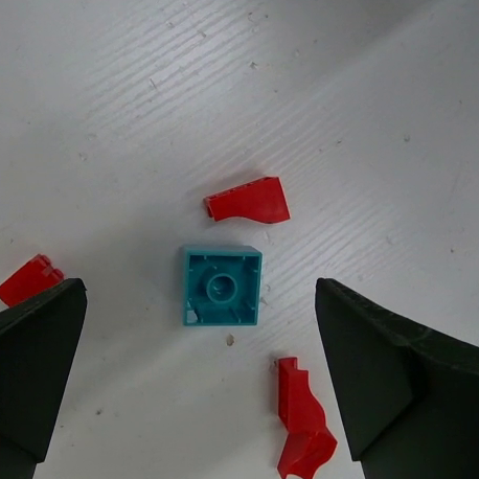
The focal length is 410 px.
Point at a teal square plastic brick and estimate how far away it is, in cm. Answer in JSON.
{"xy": [223, 274], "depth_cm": 16.9}
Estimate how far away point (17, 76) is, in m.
0.164
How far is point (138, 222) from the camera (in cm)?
18.1
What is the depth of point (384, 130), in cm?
19.3
